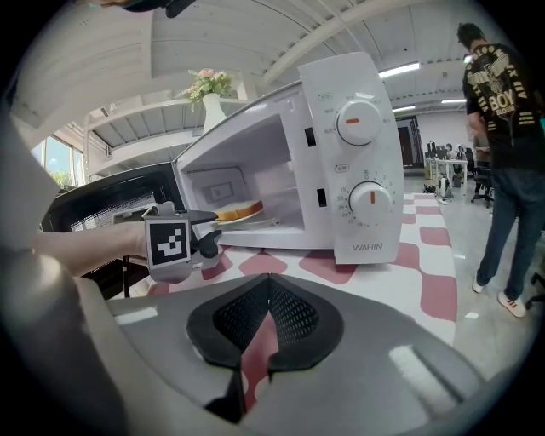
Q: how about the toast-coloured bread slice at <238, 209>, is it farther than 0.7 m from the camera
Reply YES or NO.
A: NO
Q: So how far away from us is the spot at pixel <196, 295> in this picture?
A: 0.066 m from the camera.
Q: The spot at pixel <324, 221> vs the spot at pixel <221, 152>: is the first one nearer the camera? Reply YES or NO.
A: YES
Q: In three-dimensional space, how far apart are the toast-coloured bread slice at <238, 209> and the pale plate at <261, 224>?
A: Close to 0.065 m.
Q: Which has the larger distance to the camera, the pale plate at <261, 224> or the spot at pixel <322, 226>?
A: The farther one is the pale plate at <261, 224>.
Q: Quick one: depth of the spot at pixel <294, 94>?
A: The spot at pixel <294, 94> sits about 0.128 m away.
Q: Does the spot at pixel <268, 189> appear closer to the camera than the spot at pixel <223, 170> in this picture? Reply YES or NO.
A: NO
